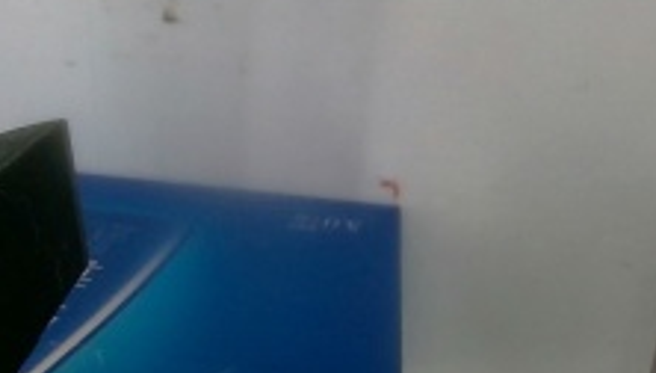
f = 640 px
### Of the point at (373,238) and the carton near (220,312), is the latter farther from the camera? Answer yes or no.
no

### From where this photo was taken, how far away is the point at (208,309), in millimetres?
226 millimetres

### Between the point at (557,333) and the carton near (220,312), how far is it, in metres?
0.196 metres

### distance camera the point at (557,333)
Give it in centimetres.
33.9 centimetres

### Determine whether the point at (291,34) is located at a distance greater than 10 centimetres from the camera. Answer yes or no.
yes

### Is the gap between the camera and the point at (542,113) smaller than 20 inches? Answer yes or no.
yes

